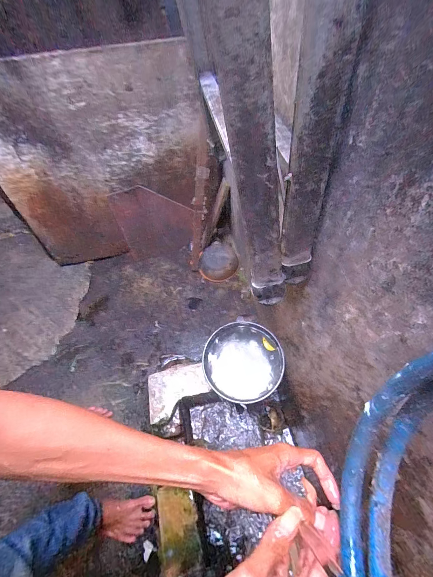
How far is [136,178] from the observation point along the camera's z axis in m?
1.11

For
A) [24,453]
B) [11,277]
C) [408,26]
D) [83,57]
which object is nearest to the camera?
[408,26]

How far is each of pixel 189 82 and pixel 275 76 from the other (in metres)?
0.57

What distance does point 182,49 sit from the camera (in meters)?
0.81

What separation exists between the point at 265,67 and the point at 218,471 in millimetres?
363

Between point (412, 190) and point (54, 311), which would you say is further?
point (54, 311)

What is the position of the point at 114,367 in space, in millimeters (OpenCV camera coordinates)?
(-411, 315, 1094)

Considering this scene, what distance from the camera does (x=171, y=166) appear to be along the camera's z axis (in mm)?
1092

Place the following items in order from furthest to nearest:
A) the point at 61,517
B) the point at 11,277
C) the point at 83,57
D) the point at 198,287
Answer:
1. the point at 11,277
2. the point at 198,287
3. the point at 83,57
4. the point at 61,517

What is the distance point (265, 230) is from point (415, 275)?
0.17 metres

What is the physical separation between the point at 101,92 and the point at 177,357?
3.095ft

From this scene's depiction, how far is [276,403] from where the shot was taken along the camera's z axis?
1.06m

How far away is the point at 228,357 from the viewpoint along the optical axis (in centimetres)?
92.4

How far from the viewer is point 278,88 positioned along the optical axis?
0.44 metres

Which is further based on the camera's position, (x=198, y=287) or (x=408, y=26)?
(x=198, y=287)

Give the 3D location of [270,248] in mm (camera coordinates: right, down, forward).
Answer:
(75, -55, 375)

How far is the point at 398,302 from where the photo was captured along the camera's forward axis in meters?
0.28

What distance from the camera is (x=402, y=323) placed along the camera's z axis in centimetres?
27.9

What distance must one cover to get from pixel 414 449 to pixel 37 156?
1269 mm

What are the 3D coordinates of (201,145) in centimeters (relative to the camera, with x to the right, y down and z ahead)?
(-5.8, -54.3, 103.8)

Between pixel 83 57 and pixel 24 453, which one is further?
pixel 83 57

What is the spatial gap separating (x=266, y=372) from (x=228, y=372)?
129 millimetres

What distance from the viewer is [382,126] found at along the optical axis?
0.815 feet
